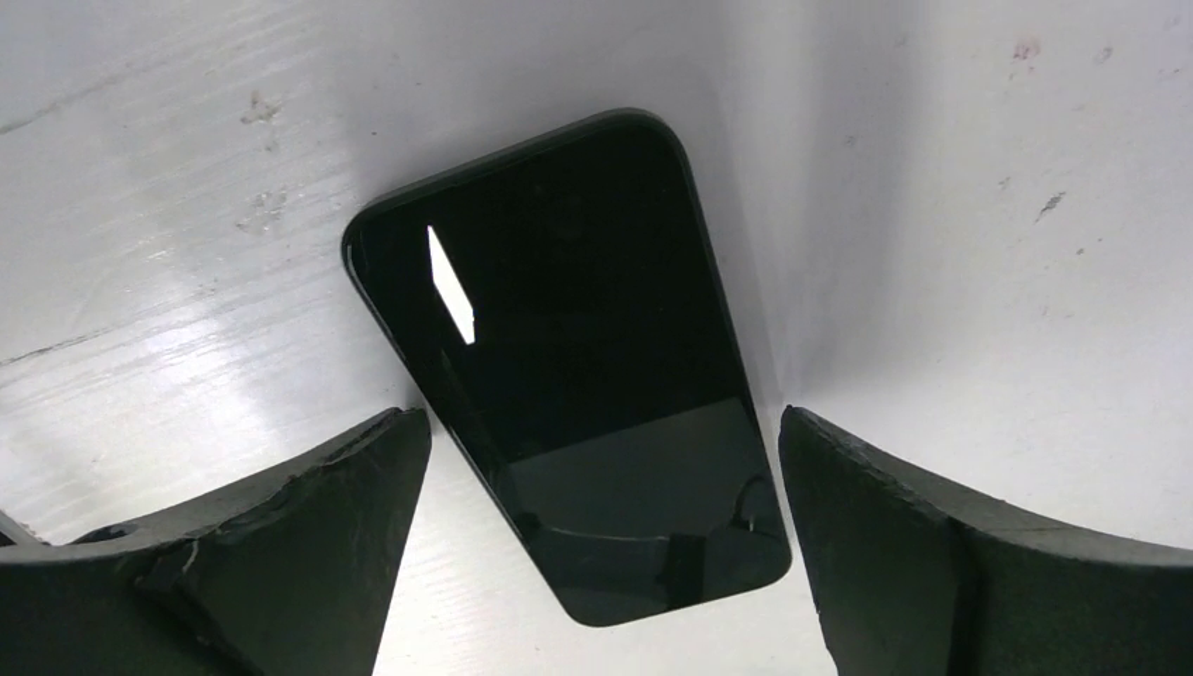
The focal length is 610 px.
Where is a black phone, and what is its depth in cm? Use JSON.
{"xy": [577, 366], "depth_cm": 14.0}
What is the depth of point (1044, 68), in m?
0.12
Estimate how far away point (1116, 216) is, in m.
0.13
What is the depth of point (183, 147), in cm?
11.4
